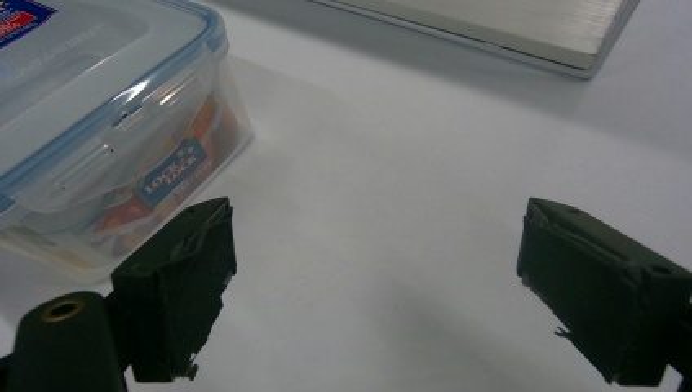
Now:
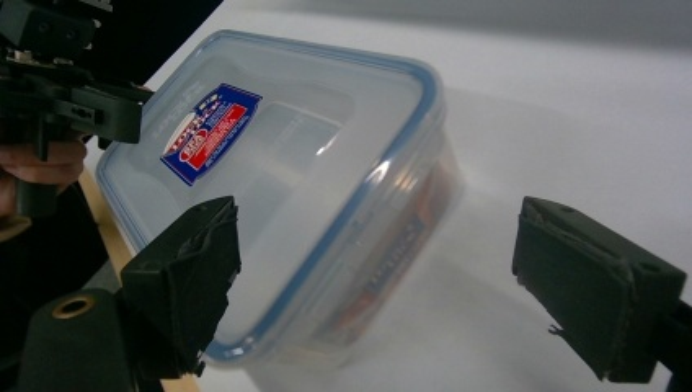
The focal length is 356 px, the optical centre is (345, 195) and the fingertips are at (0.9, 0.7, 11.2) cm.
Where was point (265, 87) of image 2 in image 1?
[63, 4]
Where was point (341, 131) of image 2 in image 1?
[126, 48]
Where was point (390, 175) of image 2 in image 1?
[157, 84]
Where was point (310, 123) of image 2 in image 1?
[102, 37]
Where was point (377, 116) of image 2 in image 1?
[161, 41]
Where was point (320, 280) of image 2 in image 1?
[72, 152]
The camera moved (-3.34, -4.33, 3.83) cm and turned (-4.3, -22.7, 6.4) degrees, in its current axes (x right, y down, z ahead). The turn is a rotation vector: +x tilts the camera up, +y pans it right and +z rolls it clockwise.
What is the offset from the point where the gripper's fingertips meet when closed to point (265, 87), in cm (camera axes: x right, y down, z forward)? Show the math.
Match in image 1: (63, 4)
Lens distortion: small
Corrected for the turn = (63, 4) rotated by (4.3, 22.7, -6.4) degrees = (223, 31)
Disparity in y = 31 − 87 = -56 px
Pixels from centre = 31 − 195 = -164 px
Depth = (focal length × move down − pixels from centre × move ahead) / disparity = (356 × (-4.33) − (-164) × 3.83) / (-56) = (-1541.48 − (-628.12)) / (-56) = -913.36 / (-56) = 16.3 cm
Right of the camera = (x − centre x) × depth / focal length = (265 − 345) × 16.3 / 356 = -3.7 cm
Down from the camera = (y − centre y) × depth / focal length = (87 − 195) × 16.3 / 356 = -4.9 cm
From the fingertips = (right, down, depth) − fingertips = (-3.7, -4.9, 16.3) − (0.9, 0.7, 11.2) = (-4.6, -5.6, 5.1) cm
If I closed now, would that point be between the fingertips? no
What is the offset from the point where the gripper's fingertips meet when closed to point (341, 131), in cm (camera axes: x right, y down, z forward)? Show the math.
Match in image 1: (126, 48)
Lens distortion: small
Corrected for the turn = (126, 48) rotated by (4.3, 22.7, -6.4) degrees = (272, 55)
Disparity in y = 55 − 131 = -76 px
Pixels from centre = 55 − 195 = -140 px
Depth = (focal length × move down − pixels from centre × move ahead) / disparity = (356 × (-4.33) − (-140) × 3.83) / (-76) = (-1541.48 − (-536.2)) / (-76) = -1005.28 / (-76) = 13.2 cm
Right of the camera = (x − centre x) × depth / focal length = (341 − 345) × 13.2 / 356 = -0.1 cm
Down from the camera = (y − centre y) × depth / focal length = (131 − 195) × 13.2 / 356 = -2.4 cm
From the fingertips = (right, down, depth) − fingertips = (-0.1, -2.4, 13.2) − (0.9, 0.7, 11.2) = (-1.0, -3.1, 2.0) cm
If I closed now, would that point be between the fingertips? no
